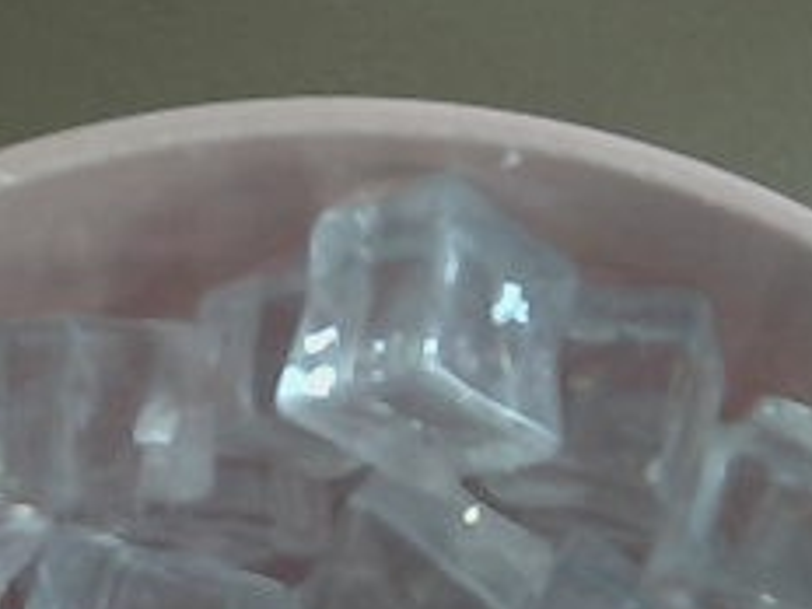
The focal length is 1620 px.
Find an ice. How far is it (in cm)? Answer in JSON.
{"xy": [435, 316], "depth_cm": 16.4}
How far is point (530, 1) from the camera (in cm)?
26.1
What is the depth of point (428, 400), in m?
0.166
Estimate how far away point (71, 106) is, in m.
0.253
